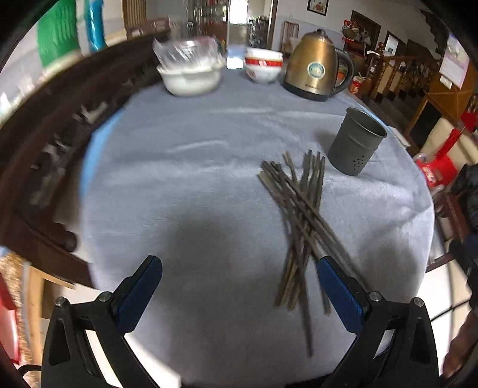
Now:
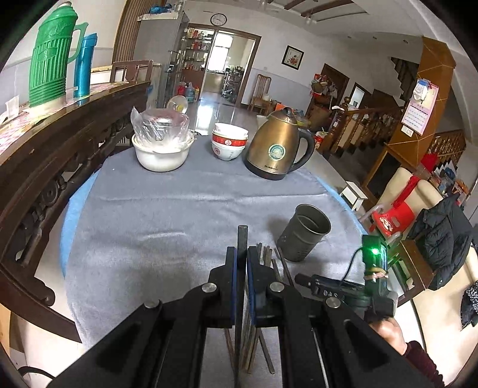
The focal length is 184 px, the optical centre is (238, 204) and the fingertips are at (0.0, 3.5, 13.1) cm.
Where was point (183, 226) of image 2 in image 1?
[220, 135]
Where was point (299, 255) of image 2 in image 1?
[355, 165]
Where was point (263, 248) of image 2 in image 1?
[313, 156]
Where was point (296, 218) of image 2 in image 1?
[349, 118]
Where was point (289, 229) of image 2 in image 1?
[341, 132]
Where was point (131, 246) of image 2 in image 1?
[160, 159]
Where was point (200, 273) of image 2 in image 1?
[242, 178]
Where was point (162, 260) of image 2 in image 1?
[195, 168]
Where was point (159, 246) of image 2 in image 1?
[192, 155]
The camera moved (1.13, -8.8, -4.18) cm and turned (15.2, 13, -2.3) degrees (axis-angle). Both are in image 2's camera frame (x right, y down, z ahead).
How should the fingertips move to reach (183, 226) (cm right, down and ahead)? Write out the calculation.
In image 1: (220, 135)
Lens distortion: too large to triangulate
Estimated depth: about 36.6 cm
Right of the camera: about -11.4 cm
Down from the camera: about 4.5 cm
Offset = (right, down, depth) - fingertips = (-11.4, 4.5, 36.6) - (0.0, 3.5, 13.1) = (-11.4, 1.0, 23.5) cm
Between the fingers? no
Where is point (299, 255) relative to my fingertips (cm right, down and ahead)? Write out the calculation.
In image 1: (355, 165)
Lens distortion: too large to triangulate
Estimated depth: about 35.1 cm
Right of the camera: about 12.4 cm
Down from the camera: about 10.2 cm
Offset = (right, down, depth) - fingertips = (12.4, 10.2, 35.1) - (0.0, 3.5, 13.1) = (12.4, 6.7, 22.0) cm
Between the fingers? no
